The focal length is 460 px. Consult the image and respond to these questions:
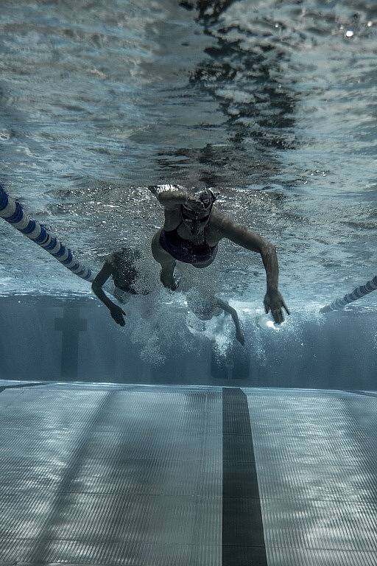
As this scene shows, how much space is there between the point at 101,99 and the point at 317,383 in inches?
2456

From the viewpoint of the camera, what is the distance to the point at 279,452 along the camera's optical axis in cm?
474

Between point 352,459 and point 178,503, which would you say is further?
point 352,459

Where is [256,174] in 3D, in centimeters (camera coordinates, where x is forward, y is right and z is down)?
(655, 96, -153)

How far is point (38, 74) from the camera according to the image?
13.8ft

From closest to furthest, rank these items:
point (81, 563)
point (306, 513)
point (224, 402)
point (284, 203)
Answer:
point (81, 563)
point (306, 513)
point (224, 402)
point (284, 203)

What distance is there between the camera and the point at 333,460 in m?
4.55

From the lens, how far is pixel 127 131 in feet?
17.5

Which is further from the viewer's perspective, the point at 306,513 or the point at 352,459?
the point at 352,459

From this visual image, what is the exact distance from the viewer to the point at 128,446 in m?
4.86

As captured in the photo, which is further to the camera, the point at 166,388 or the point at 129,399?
the point at 166,388

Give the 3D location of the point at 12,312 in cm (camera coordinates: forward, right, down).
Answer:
(4384, -1666, 282)

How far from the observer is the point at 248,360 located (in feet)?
89.9

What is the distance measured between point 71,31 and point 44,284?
18.1 metres

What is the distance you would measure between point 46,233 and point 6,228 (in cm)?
259

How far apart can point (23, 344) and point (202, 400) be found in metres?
62.7

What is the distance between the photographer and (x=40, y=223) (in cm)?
941

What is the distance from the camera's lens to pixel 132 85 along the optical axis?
4.35 metres

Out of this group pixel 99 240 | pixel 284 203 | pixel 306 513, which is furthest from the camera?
pixel 99 240

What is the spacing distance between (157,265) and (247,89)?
7.53m

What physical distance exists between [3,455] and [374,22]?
16.3ft

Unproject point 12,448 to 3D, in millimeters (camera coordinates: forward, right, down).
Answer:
(4758, -1800, 1694)

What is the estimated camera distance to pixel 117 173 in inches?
263
